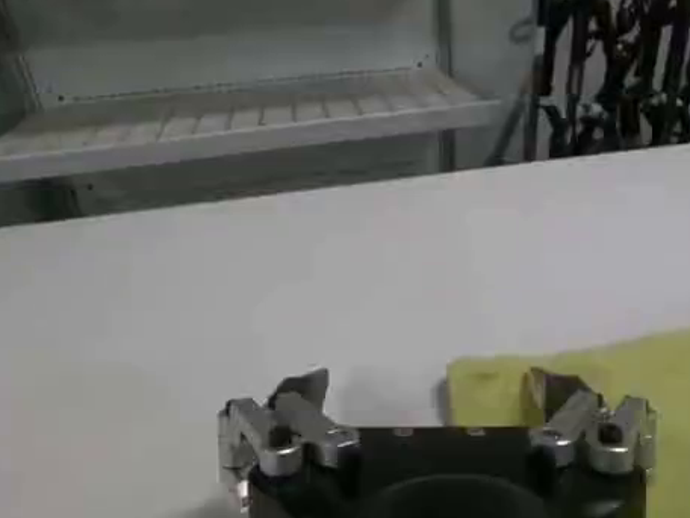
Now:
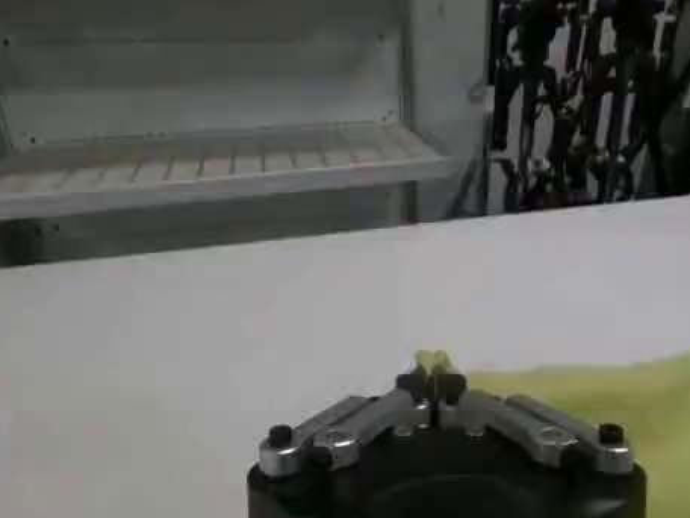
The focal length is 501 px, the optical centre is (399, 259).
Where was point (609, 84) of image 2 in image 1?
[669, 16]
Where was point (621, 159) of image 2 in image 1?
[678, 102]
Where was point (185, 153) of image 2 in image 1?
[214, 106]
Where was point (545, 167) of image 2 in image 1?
[595, 111]
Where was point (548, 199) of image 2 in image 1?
[597, 145]
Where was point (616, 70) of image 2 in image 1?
[677, 0]
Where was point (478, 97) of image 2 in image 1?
[523, 38]
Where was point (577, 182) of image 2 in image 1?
[629, 128]
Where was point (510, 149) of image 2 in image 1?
[557, 93]
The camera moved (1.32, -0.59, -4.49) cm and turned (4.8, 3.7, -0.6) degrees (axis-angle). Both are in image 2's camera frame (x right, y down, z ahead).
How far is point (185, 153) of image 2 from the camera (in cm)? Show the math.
Match in image 1: (214, 106)
Lens distortion: small
Corrected for the turn = (214, 106) rotated by (-4.8, -3.7, 0.6) degrees = (182, 145)
Shift in y = 145 − 153 = -8 px, too small to triangulate
Depth ≈ 100.8 cm
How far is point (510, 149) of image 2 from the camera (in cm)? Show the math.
Match in image 1: (557, 93)
Lens distortion: small
Corrected for the turn = (557, 93) rotated by (-4.8, -3.7, 0.6) degrees = (520, 142)
Shift in x = 520 − 510 = 10 px
Pixels from centre = 520 − 399 = 121 px
Depth = (focal length × move right − pixels from centre × move ahead) ÷ shift = (501 × 1.32 − 121 × (-4.49)) ÷ 10 = (661.32 − (-543.29)) ÷ 10 = 1204.61 ÷ 10 = 120.5 cm
